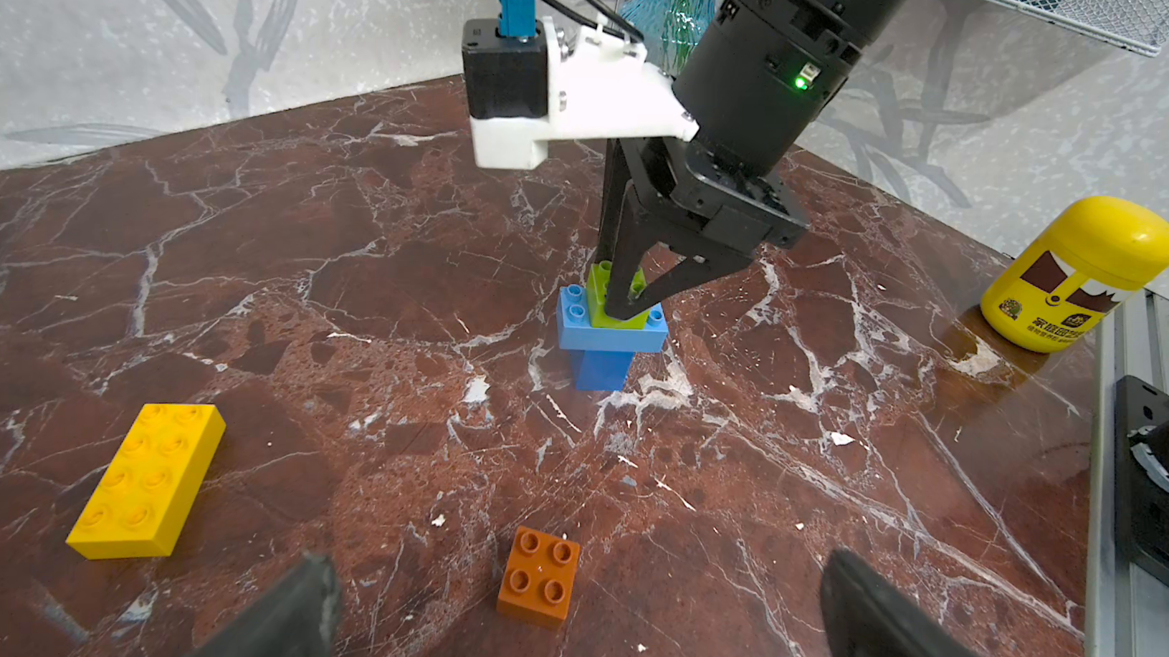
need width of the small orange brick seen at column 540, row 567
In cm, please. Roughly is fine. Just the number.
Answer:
3
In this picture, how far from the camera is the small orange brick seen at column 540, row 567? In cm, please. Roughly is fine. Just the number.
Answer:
23
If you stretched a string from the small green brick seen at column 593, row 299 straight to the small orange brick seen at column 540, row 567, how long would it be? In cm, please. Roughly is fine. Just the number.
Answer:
13
